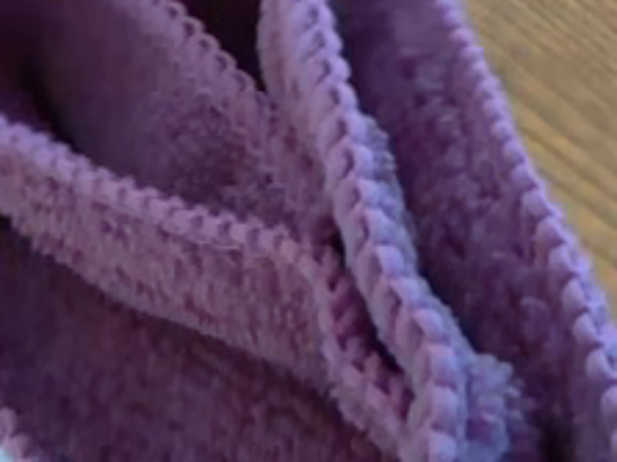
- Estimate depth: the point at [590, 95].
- 357 millimeters
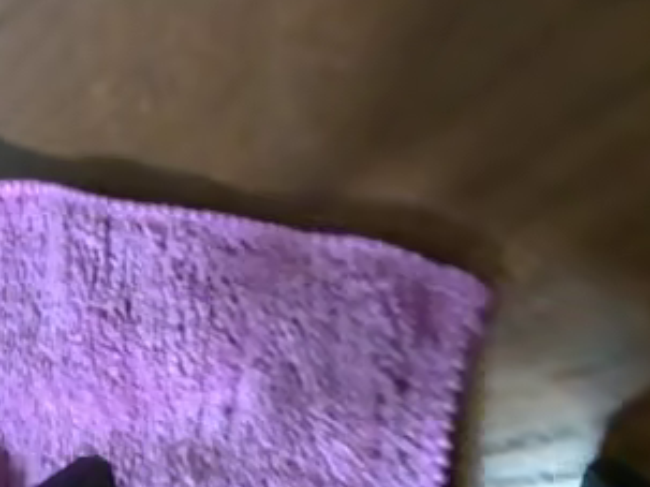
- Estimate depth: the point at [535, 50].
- 91 millimeters
